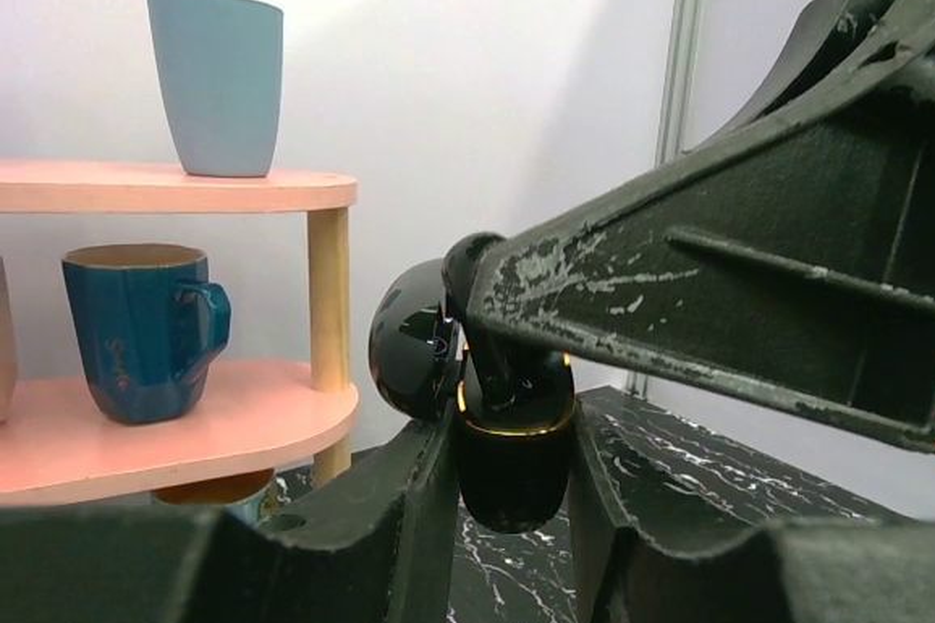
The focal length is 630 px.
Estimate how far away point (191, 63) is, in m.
0.374
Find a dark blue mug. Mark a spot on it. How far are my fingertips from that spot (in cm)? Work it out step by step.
Where the fingertips would meet: pixel (511, 411), depth ~ 14.9 cm
Dark blue mug: pixel (149, 314), depth ~ 39.1 cm
Forward = object depth - fingertip depth = 39.1 - 14.9 = 24.2 cm
Right of the fingertips ~ -23.0 cm
Down from the fingertips ~ -2.9 cm
Straight-line distance = sqrt(forward**2 + right**2 + down**2) = sqrt(24.2**2 + (-23.0)**2 + (-2.9)**2) = 33.5 cm
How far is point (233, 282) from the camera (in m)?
0.659
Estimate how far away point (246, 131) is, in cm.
40.0
